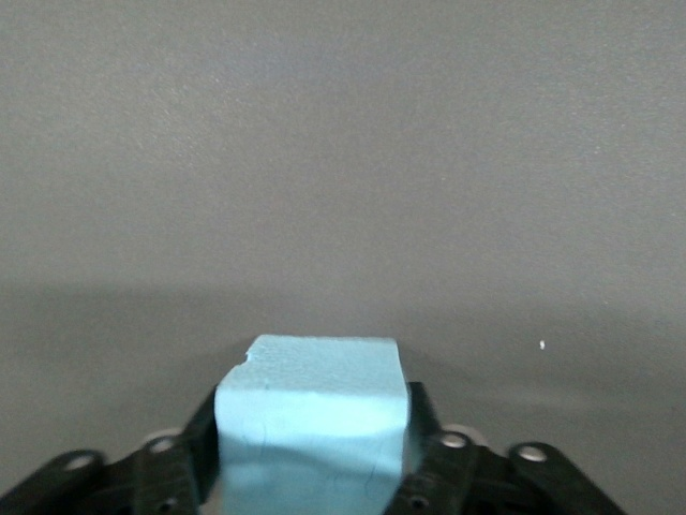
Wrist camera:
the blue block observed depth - 13 centimetres.
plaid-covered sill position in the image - Not in frame.
